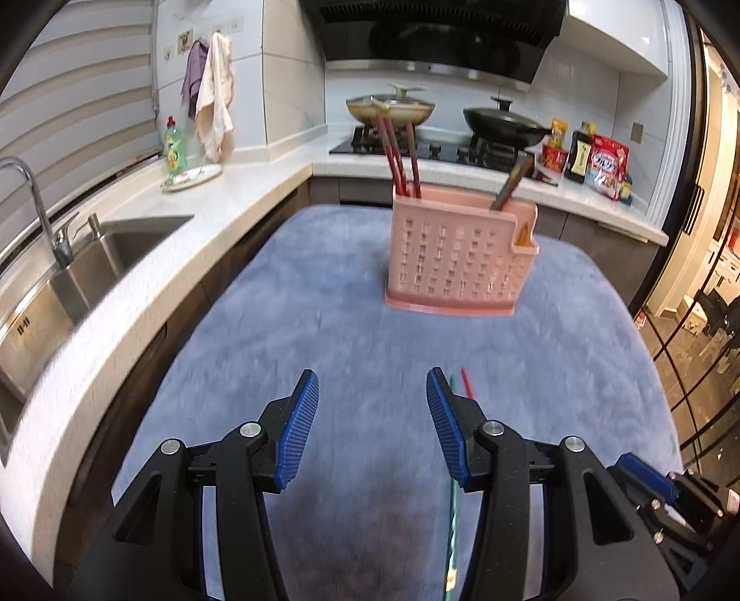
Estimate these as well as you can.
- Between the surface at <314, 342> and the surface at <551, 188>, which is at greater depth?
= surface at <551, 188>
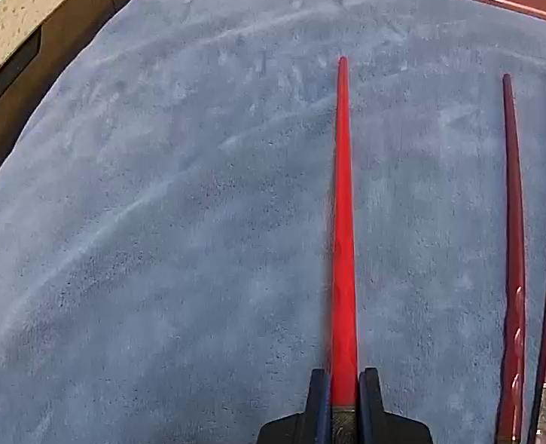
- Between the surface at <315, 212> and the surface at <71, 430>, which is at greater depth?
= surface at <315, 212>
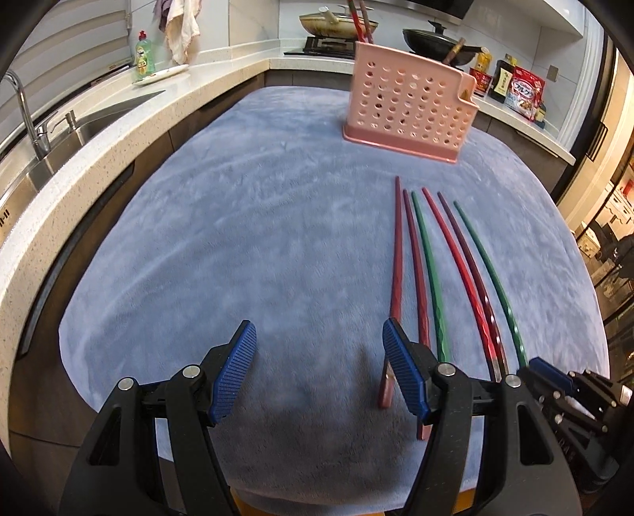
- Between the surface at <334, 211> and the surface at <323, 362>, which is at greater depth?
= surface at <334, 211>
